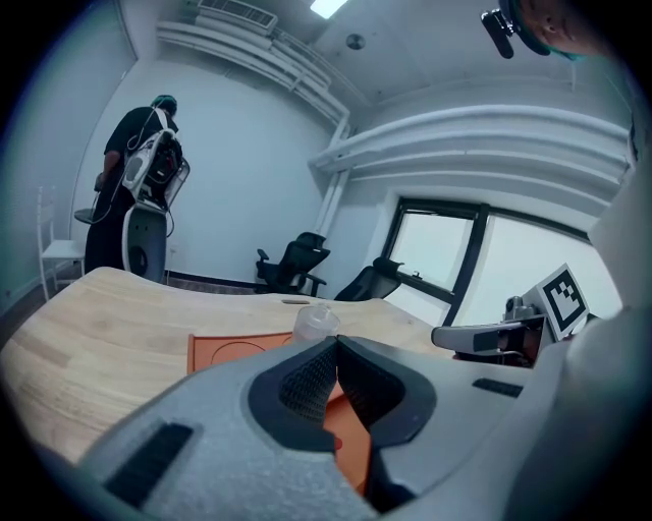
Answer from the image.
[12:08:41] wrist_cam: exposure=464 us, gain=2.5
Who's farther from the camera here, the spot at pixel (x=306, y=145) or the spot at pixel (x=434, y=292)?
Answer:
the spot at pixel (x=306, y=145)
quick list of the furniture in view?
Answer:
wooden table, black office chairs, white chair
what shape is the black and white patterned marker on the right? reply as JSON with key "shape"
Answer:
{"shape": "square"}
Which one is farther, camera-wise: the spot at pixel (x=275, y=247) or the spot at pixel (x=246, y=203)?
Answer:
the spot at pixel (x=275, y=247)
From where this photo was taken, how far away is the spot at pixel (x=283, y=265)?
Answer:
145 centimeters
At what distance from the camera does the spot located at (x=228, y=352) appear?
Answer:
17 centimeters
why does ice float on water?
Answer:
Ice floats because it is less dense than liquid water.
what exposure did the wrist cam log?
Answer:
The wrist cam logged an exposure of 464 us.
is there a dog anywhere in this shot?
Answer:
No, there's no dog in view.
